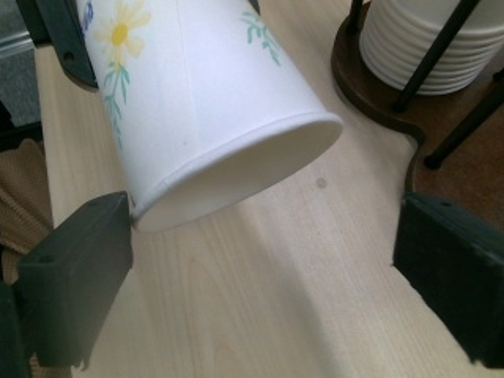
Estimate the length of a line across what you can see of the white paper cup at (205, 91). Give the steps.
Real size ≈ 5.0 cm
Opposite edges: (110, 117), (294, 68)
Size in the image = √((294 - 110)² + (117 - 68)²) = 190 px
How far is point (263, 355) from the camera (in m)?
0.158
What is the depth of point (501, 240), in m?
0.068
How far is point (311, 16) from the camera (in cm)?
24.3
